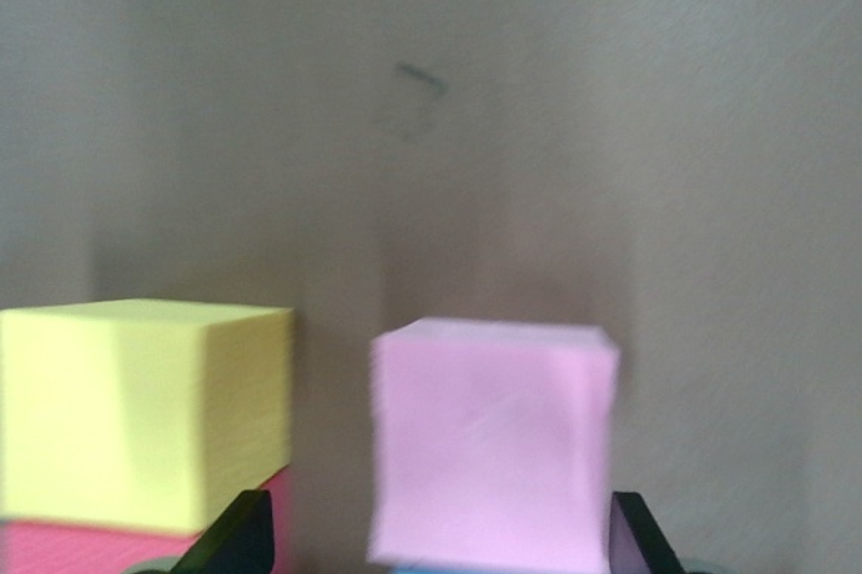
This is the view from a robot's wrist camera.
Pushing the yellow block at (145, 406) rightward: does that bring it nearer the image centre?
yes
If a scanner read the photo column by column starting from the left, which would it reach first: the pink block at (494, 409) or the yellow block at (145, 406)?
the yellow block
